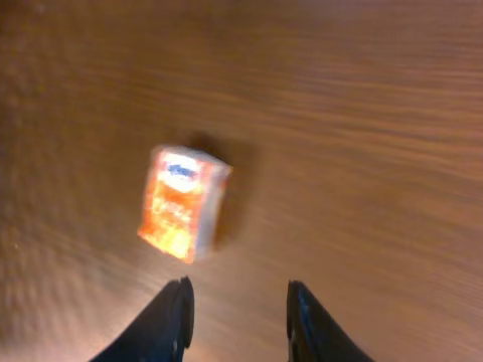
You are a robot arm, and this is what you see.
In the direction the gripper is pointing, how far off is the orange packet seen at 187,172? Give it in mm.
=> 136 mm.
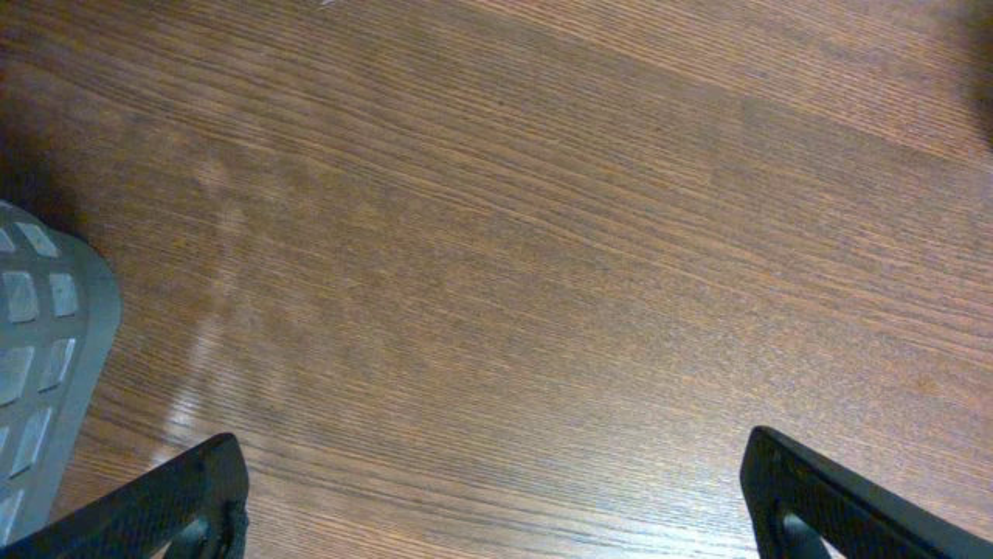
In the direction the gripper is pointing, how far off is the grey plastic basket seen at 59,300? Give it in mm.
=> 107 mm.
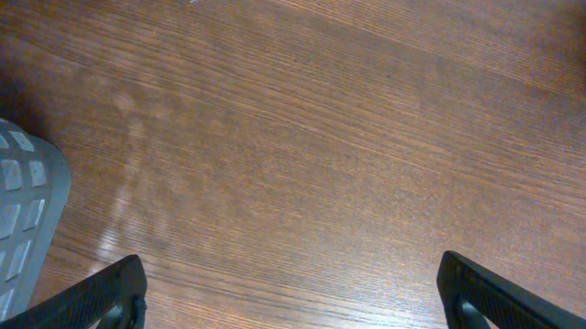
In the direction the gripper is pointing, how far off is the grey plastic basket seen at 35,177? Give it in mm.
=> 106 mm.
